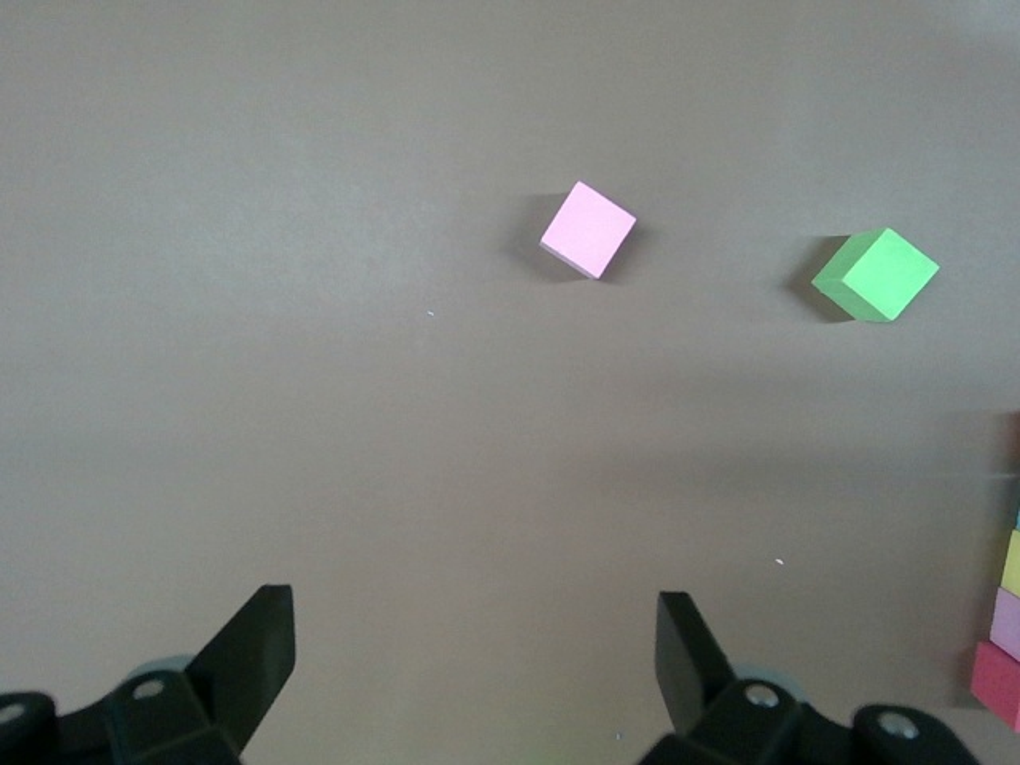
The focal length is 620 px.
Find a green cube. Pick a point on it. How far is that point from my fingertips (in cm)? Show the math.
Where the fingertips would meet: at (476, 622), depth ~ 16.4 cm
Green cube: at (875, 274), depth ~ 53.3 cm
Ahead = object depth - fingertip depth = 53.3 - 16.4 = 36.9 cm
Right of the fingertips ~ 32.4 cm
Down from the fingertips ~ -16.2 cm
Total distance = sqrt(ahead**2 + right**2 + down**2) = sqrt(36.9**2 + 32.4**2 + (-16.2)**2) = 51.7 cm
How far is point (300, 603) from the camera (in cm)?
65.1
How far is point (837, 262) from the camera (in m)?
0.571
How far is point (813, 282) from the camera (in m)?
0.590
